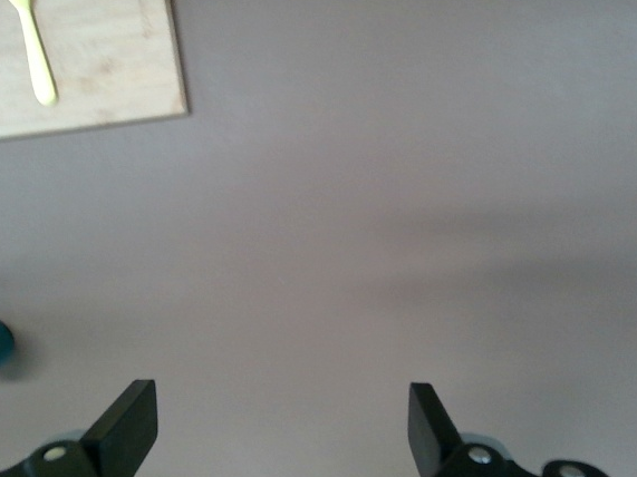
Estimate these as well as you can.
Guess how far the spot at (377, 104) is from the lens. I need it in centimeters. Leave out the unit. 51.2
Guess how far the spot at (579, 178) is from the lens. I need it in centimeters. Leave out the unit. 52.0
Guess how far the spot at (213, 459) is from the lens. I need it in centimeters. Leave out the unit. 63.1
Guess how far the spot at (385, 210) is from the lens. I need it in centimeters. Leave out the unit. 54.0
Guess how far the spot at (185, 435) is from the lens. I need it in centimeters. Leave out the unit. 62.4
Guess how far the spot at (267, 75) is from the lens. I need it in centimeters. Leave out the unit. 51.0
